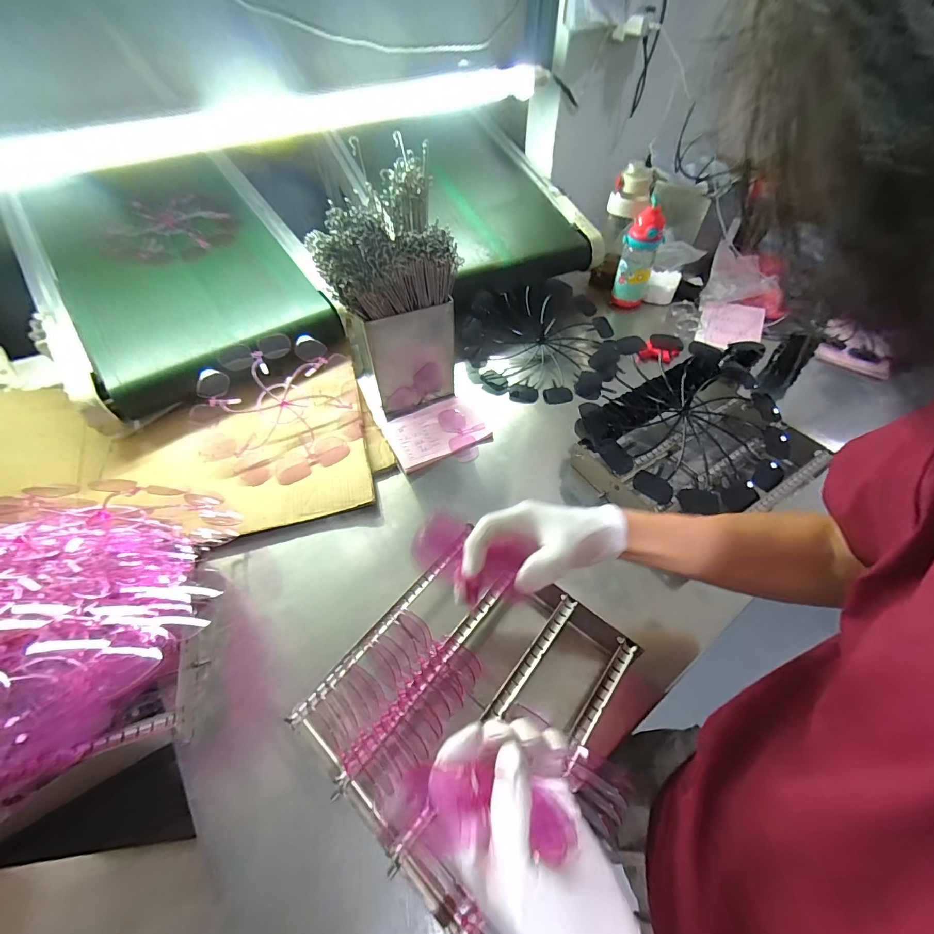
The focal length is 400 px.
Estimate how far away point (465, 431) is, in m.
0.73
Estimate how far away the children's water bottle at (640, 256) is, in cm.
92.2
